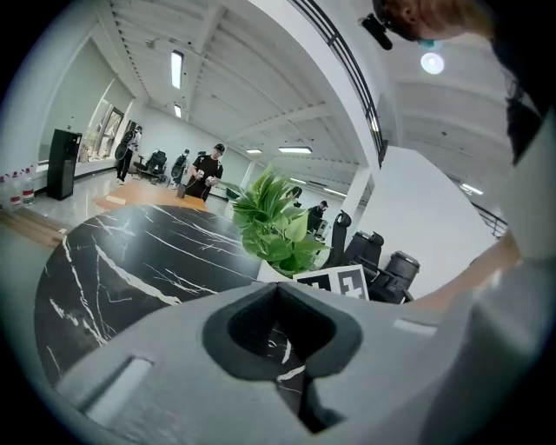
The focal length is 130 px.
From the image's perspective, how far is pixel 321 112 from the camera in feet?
5.414

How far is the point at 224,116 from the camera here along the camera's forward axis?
3.228 meters

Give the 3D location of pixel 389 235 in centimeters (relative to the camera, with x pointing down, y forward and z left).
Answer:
(37.3, 258.3, -270.6)

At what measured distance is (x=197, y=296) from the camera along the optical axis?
203 mm

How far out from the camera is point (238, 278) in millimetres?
312

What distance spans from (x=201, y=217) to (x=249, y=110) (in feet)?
10.999

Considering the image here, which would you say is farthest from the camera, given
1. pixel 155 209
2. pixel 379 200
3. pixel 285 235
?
pixel 379 200

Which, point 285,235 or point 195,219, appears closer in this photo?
point 285,235

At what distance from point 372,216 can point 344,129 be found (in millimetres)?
2297

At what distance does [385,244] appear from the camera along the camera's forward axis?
2.607 m

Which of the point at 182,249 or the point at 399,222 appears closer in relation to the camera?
the point at 182,249

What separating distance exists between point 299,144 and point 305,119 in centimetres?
154.9

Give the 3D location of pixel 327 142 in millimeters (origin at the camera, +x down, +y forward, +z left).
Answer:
(-1811, 2658, -1150)

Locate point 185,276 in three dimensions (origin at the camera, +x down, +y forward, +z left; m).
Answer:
(0.119, 0.231, 0.193)

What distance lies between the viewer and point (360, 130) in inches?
64.58

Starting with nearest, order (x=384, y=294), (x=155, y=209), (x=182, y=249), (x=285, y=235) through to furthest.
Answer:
1. (x=285, y=235)
2. (x=182, y=249)
3. (x=155, y=209)
4. (x=384, y=294)

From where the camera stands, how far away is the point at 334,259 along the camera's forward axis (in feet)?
4.257

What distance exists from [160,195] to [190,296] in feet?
5.012

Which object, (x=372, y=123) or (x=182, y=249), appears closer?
(x=182, y=249)

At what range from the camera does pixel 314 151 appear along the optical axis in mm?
3458

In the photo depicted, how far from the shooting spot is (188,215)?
500 millimetres

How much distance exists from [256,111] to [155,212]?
10.931ft

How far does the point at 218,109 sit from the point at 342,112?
3.368 metres
